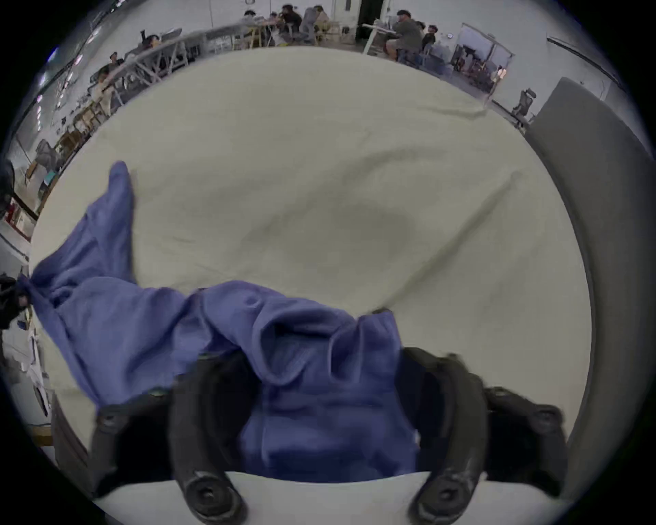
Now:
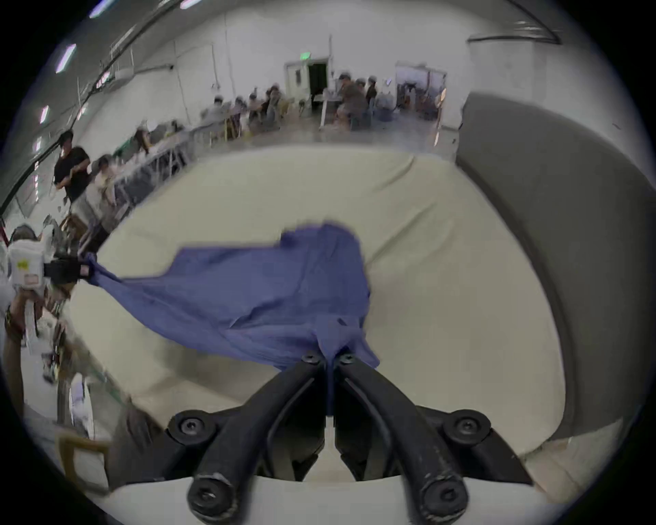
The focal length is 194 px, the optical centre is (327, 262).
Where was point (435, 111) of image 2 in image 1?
[488, 84]
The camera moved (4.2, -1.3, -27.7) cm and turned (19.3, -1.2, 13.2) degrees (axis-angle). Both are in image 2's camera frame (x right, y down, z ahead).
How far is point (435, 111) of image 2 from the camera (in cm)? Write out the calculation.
Same point in image 1: (488, 84)
Lens distortion: too large to triangulate
Depth ≈ 475.6 cm
